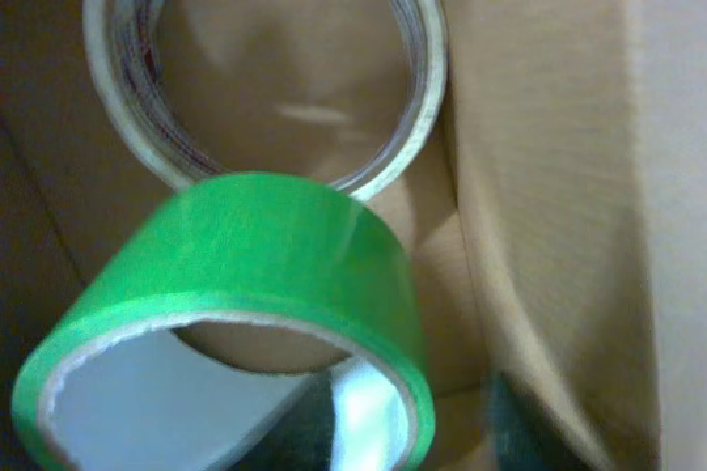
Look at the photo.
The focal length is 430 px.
Question: How far are the fingers' ends from the masking-tape roll located at (262, 253)? (in metres) Answer in JSON.
Answer: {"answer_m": 0.045}

